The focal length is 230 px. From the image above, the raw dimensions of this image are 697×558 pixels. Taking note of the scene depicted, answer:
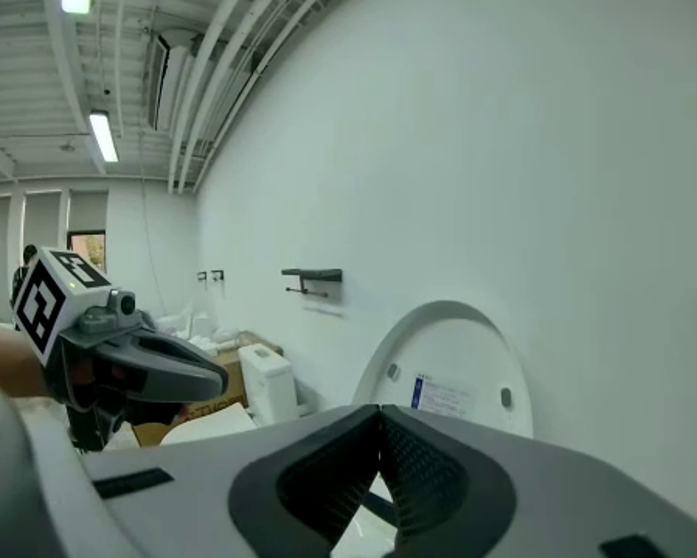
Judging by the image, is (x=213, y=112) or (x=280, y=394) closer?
(x=280, y=394)

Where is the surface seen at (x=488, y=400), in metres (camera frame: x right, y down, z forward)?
(0.277, 0.246, 0.387)

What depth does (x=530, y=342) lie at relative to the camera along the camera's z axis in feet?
1.323

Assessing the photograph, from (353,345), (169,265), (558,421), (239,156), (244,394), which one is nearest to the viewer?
(558,421)

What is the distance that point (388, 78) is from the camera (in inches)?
26.19

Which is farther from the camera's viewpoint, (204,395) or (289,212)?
(289,212)

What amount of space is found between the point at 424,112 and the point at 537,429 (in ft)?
2.898

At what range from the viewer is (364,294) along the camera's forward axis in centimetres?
79.3

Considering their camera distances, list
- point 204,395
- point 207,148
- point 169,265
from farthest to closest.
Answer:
point 169,265 > point 207,148 > point 204,395

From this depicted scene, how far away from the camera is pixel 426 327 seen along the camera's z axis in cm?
51.6

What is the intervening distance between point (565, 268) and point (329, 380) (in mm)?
946

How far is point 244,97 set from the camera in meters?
1.683

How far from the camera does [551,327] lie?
0.368m

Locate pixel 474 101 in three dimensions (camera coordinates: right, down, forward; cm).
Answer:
(29.9, -45.5, 46.3)

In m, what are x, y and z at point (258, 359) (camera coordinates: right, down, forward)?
(-0.403, 0.349, 0.988)

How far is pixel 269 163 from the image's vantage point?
138.6cm

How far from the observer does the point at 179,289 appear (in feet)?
13.639

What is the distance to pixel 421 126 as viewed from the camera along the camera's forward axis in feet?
1.930

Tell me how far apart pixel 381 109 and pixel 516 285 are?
0.694 meters

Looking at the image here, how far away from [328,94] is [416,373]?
1164mm

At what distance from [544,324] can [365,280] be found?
21.23 inches

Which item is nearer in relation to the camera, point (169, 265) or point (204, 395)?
point (204, 395)

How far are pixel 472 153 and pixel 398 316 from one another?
49.0 centimetres
